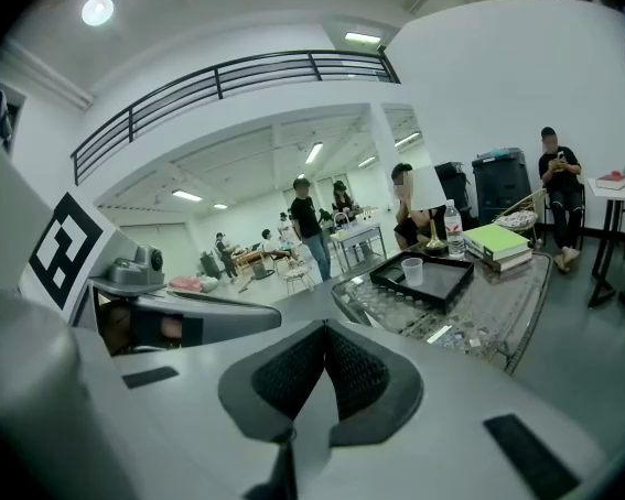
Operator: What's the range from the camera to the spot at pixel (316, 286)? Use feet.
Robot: 7.6 ft
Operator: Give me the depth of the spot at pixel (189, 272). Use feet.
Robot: 16.0 ft
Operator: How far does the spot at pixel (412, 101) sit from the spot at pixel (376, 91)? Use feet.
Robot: 2.5 ft
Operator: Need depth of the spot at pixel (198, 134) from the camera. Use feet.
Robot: 5.4 ft
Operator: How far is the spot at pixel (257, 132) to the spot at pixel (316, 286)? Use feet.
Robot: 8.9 ft
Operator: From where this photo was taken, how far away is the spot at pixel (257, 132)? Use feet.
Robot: 8.0 ft
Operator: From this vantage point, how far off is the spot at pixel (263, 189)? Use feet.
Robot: 16.7 ft
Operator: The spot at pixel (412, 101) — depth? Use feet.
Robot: 6.6 ft
